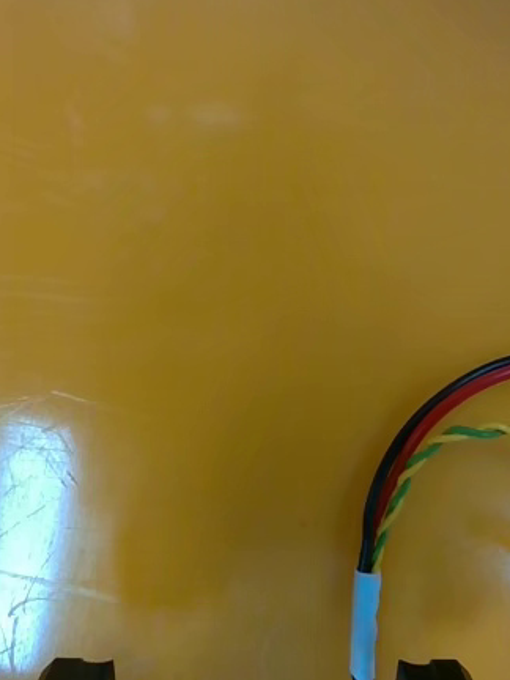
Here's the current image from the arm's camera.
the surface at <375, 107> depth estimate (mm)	93
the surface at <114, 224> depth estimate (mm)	97
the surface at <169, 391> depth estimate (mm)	104
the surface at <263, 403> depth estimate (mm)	105
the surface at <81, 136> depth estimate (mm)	93
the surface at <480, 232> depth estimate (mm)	98
